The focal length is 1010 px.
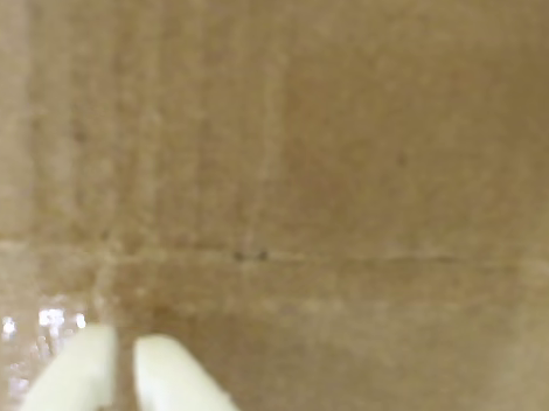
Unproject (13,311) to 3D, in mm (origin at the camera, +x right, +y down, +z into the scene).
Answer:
(-27, 11, 103)

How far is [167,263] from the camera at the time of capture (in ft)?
0.33

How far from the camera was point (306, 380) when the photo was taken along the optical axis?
0.356 feet

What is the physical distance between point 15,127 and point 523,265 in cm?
5.4

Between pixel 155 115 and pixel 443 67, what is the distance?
0.03m

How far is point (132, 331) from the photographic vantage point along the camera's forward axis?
0.10 metres

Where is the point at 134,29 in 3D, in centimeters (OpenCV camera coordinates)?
(-1.3, -1.7, 9.4)

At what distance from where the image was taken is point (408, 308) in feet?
0.35

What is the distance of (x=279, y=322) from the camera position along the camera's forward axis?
0.346 ft

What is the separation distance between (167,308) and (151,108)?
0.02 m

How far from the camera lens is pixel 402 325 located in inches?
4.22

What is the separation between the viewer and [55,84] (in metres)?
0.10

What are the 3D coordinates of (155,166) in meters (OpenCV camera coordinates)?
(-0.012, -0.004, 0.098)

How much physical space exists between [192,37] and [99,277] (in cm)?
2.7

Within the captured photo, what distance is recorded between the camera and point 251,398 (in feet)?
0.36

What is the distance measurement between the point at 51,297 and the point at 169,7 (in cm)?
3.2

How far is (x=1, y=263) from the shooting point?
0.10 m
